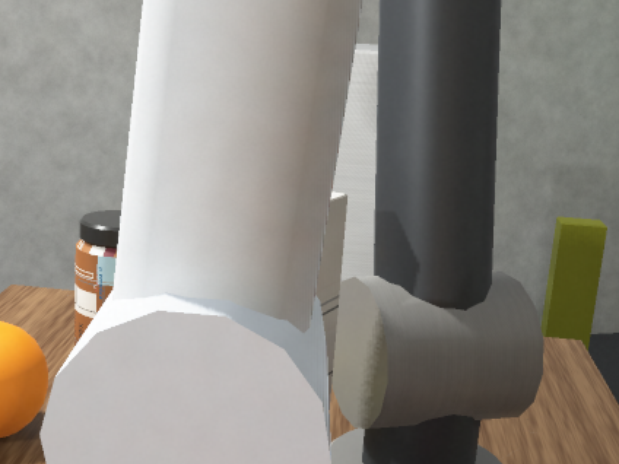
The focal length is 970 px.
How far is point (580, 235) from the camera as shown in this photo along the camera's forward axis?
2504 mm

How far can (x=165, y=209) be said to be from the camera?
30.6cm

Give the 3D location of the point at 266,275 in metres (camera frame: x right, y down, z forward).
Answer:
(-0.014, 0.014, 0.312)

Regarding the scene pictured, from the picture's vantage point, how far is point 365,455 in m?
0.57

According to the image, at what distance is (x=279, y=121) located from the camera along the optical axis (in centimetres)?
29.8

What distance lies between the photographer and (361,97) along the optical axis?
142.7 centimetres

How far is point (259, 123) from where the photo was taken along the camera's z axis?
0.29 metres

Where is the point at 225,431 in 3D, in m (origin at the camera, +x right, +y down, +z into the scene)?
(-0.026, 0.063, 0.303)

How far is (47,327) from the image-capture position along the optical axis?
838mm

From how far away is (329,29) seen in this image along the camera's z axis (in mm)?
299

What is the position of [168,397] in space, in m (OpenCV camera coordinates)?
(-0.044, 0.052, 0.300)

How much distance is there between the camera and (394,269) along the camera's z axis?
0.53 m
